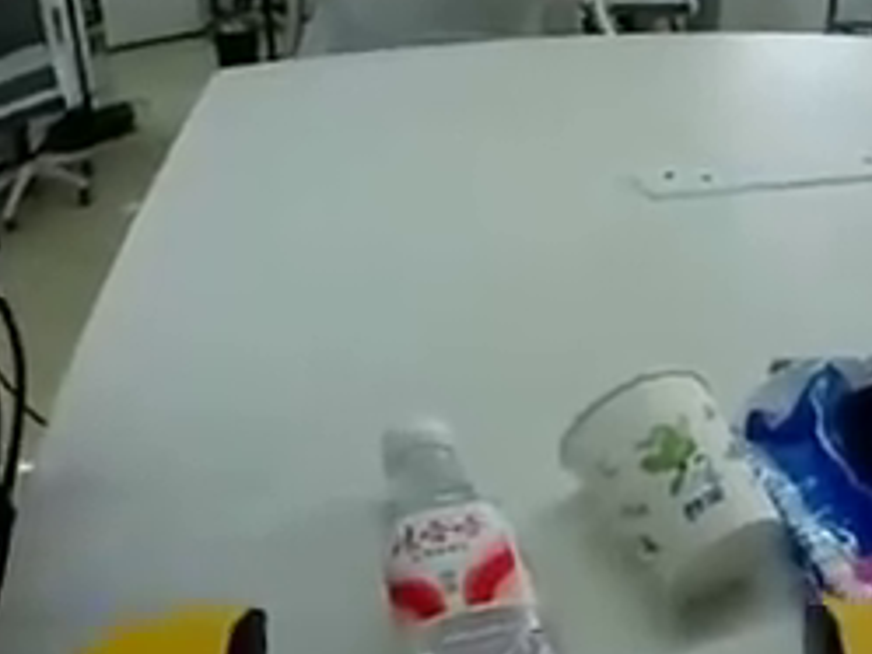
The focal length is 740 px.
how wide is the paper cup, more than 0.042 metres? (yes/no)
yes
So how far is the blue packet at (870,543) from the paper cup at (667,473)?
Around 0.101 metres, point to point.
